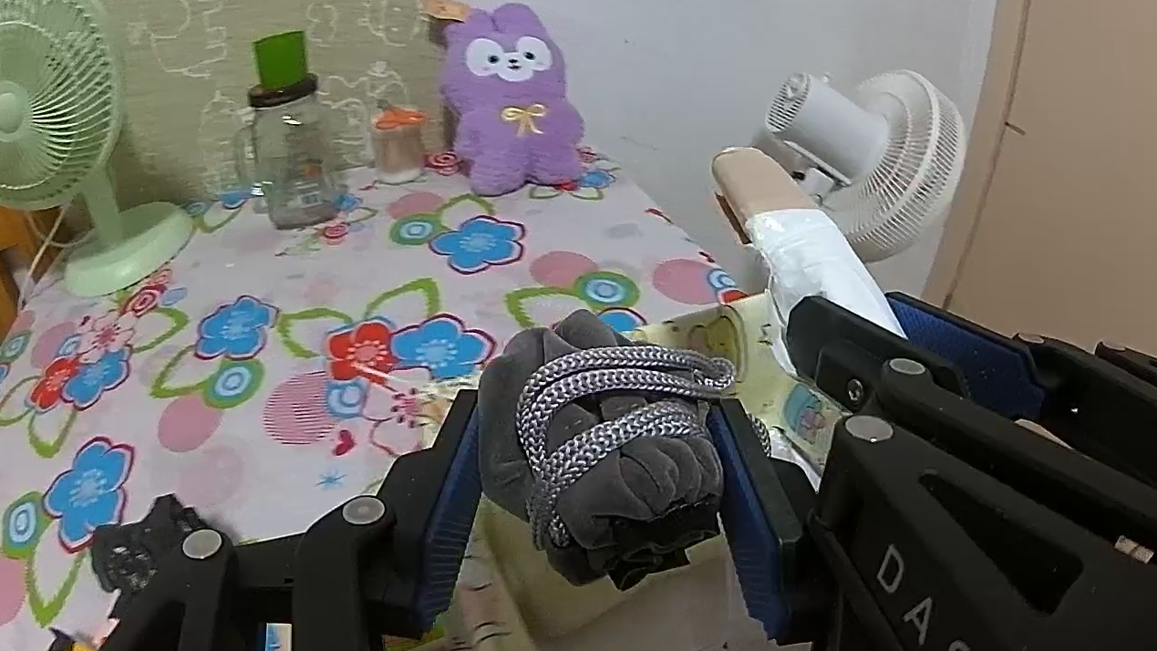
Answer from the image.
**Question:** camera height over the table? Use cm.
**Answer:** 24.9

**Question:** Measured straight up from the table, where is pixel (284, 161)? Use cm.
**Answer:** 7.3

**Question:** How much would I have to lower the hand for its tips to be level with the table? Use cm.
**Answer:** 15.0

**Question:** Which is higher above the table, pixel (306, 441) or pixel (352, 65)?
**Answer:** pixel (352, 65)

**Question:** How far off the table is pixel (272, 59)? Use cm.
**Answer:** 16.9

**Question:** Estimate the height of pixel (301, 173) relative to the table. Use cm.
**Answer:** 5.8

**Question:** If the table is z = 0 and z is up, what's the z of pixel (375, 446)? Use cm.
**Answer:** 0.0

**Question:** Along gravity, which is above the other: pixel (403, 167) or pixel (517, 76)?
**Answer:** pixel (517, 76)

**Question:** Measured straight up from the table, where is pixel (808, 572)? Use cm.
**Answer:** 17.8

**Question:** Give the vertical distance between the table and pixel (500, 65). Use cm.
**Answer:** 12.1

